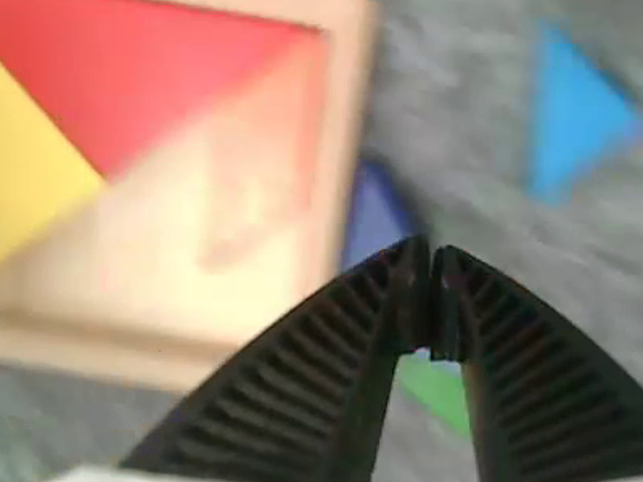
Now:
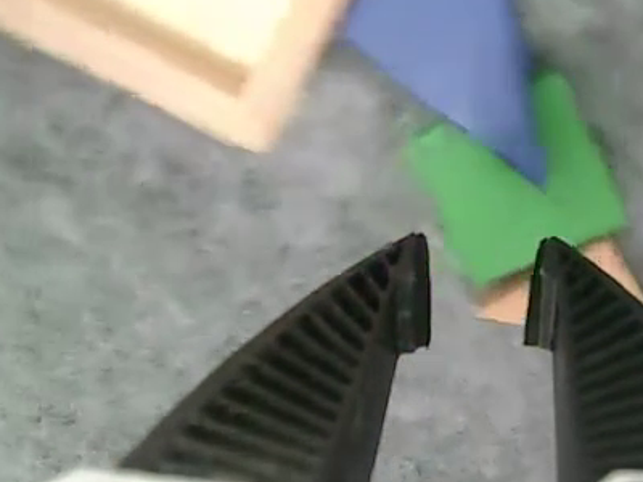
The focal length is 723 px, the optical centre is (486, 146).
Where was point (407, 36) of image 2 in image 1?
hidden
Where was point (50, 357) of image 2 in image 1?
out of view
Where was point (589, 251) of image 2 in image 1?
hidden
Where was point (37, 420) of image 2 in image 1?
out of view
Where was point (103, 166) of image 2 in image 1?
hidden
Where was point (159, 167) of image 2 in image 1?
hidden
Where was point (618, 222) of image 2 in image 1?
hidden
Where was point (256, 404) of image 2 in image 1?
on the gripper
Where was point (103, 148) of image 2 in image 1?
hidden
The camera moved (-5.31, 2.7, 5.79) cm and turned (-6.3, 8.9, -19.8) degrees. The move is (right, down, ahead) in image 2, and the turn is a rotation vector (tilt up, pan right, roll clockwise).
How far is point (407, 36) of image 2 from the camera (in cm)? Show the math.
In image 1: hidden, so can't triangulate
Estimated depth ≈ 13.4 cm
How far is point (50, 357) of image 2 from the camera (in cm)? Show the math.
In image 1: out of view, so can't triangulate
Estimated depth ≈ 17.4 cm
